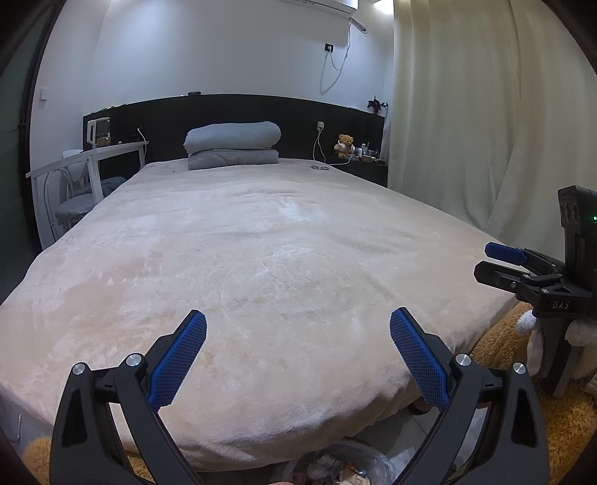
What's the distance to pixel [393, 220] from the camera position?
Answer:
From the lens, pixel [393, 220] is about 0.686 m away.
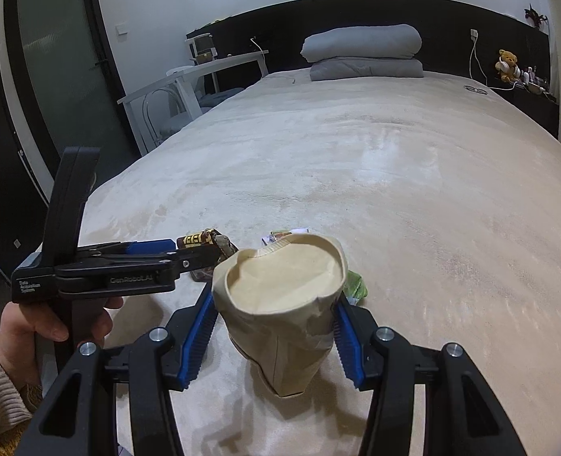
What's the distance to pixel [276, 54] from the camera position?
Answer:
From the lens, pixel [276, 54] is about 1.535 m away.
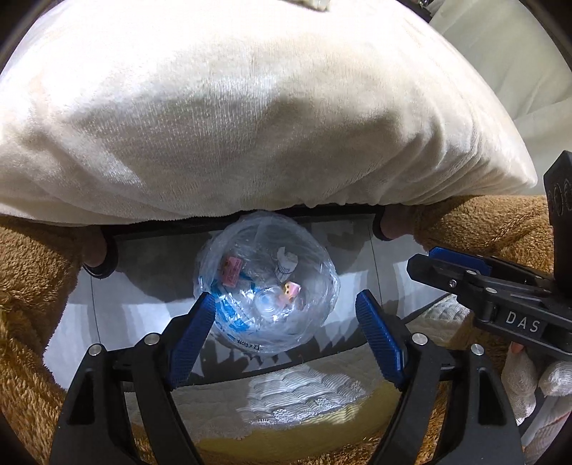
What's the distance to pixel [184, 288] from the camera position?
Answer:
From the lens, pixel [184, 288] is about 0.461 m away.
